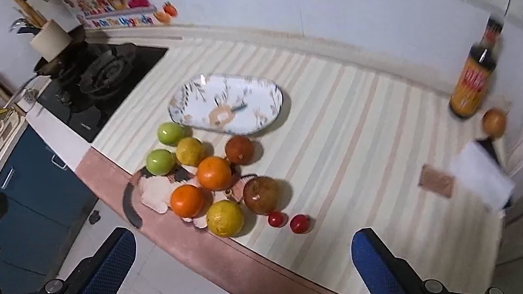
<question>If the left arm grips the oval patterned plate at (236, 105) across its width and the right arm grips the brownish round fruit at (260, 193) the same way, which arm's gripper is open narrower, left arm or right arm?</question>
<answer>Right arm.</answer>
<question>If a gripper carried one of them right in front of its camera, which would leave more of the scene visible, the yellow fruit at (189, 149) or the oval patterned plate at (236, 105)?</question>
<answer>The yellow fruit.</answer>
